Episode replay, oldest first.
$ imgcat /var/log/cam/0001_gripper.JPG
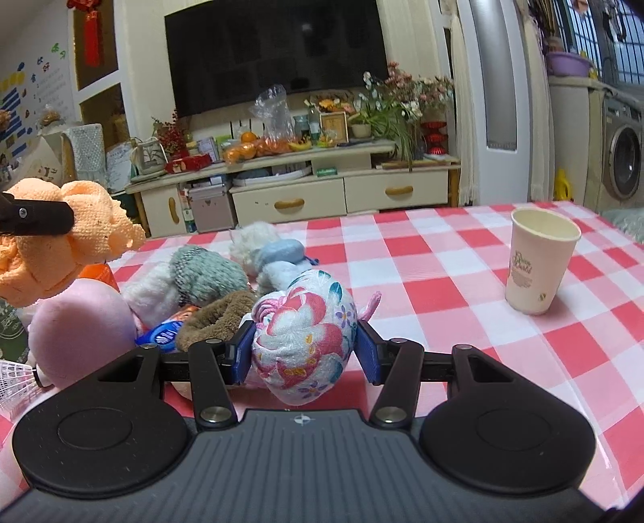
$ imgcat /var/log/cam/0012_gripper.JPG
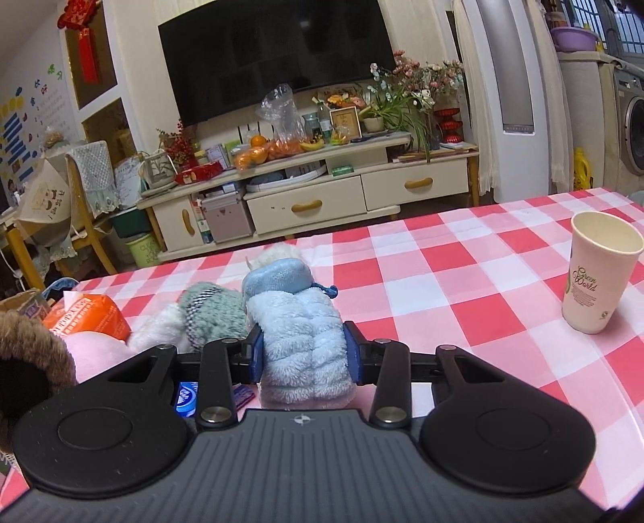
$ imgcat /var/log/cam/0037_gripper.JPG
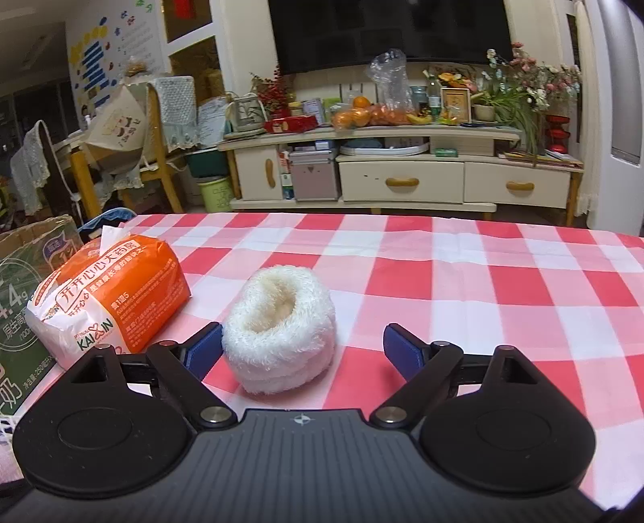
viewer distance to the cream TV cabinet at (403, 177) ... 4 ft
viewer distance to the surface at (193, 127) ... 5 ft
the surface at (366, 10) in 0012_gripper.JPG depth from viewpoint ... 3 ft
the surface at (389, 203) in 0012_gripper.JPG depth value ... 4 ft
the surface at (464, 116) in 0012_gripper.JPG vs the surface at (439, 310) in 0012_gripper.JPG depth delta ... 3 ft
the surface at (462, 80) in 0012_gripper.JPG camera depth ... 3 ft
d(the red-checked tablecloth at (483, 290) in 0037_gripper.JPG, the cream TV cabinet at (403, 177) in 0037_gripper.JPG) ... 3 ft
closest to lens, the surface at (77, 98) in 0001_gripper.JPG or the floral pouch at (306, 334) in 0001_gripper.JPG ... the floral pouch at (306, 334) in 0001_gripper.JPG
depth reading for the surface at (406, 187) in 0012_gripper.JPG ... 4 ft
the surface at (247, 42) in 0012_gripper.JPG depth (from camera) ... 4 ft
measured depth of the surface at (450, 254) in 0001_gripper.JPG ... 1 ft
